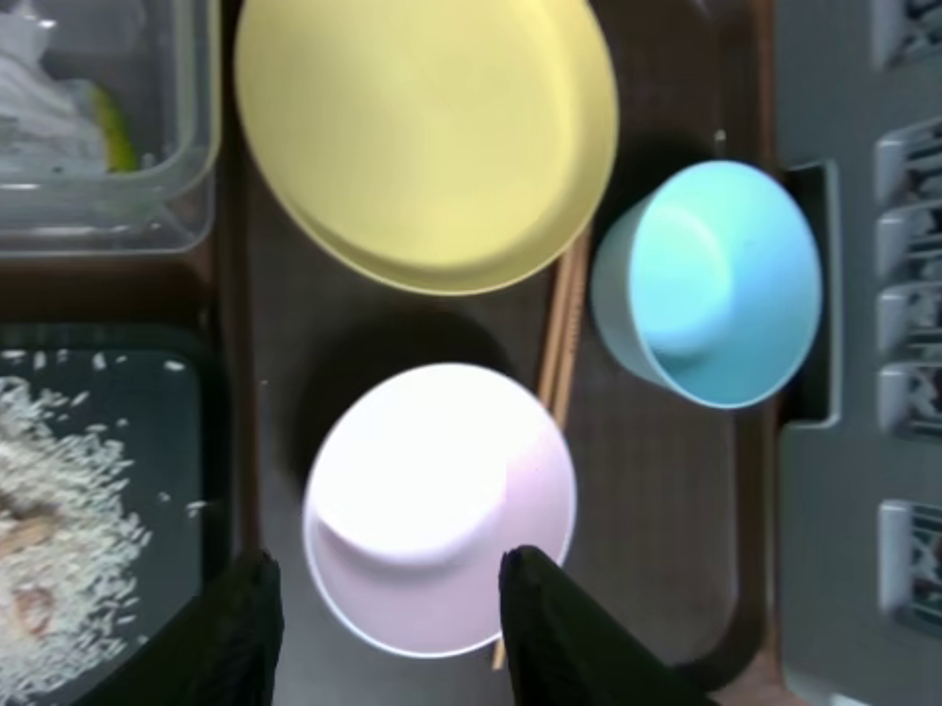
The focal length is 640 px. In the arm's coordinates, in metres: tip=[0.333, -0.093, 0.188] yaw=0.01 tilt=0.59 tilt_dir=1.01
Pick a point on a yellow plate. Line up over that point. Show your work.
Yellow plate: at (430, 104)
Spot straight below the gripper: (231, 441)
Offset right in the image ≈ 0.090 m
Offset up in the image ≈ 0.161 m
Image right, in the arm's axes = (cos(yaw), sin(yaw)) = (cos(0.01), sin(0.01)) = (1.000, 0.010)
Image up, in the arm's axes = (-sin(yaw), cos(yaw)) = (-0.010, 1.000)
Move = offset right · image right + offset up · image up = 0.090 · (1.000, 0.010) + 0.161 · (-0.010, 1.000) = (0.088, 0.162) m
Target = tip + move = (0.333, -0.093) + (0.088, 0.162) = (0.421, 0.069) m
Length of the move = √(0.088² + 0.162²) = 0.184 m
Lined up before the move (within 0.02 m)? 0.184 ≥ 0.02, so no
